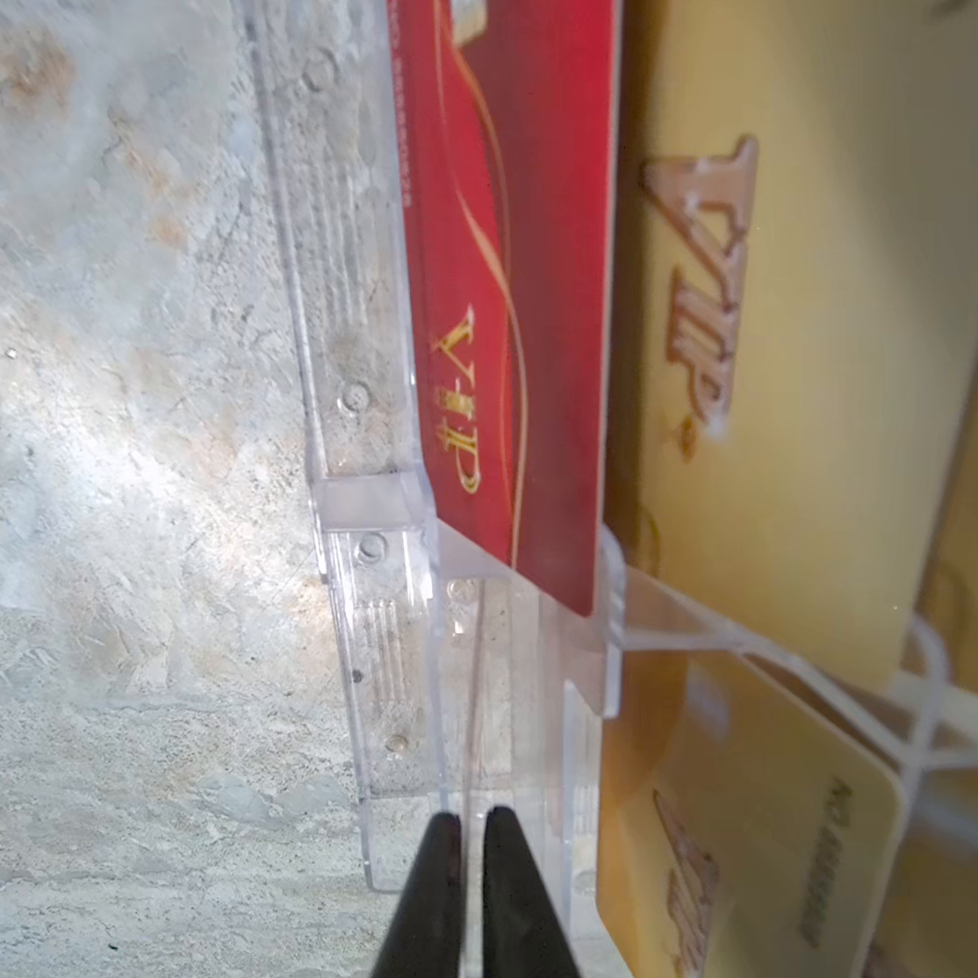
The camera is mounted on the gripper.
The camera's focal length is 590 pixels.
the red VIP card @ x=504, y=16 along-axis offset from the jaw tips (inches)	1
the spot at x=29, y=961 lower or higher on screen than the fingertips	lower
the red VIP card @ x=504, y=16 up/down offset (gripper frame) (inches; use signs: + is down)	-4
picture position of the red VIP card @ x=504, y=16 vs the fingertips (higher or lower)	higher
